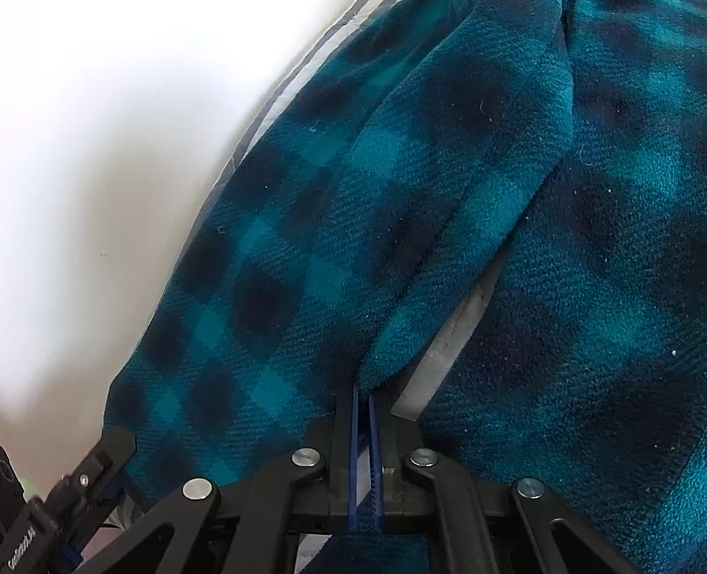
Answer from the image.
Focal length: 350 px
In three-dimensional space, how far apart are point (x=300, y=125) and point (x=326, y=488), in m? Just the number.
0.158

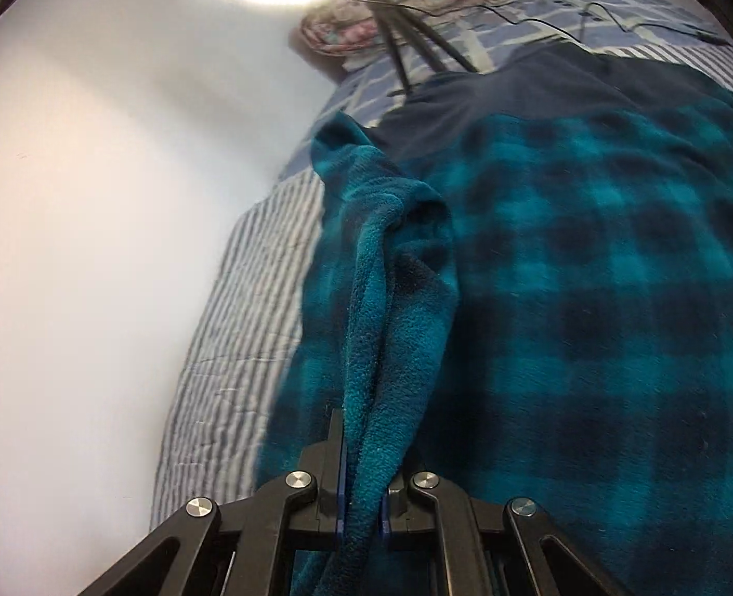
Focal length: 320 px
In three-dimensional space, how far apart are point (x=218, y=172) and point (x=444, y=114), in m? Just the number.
0.451

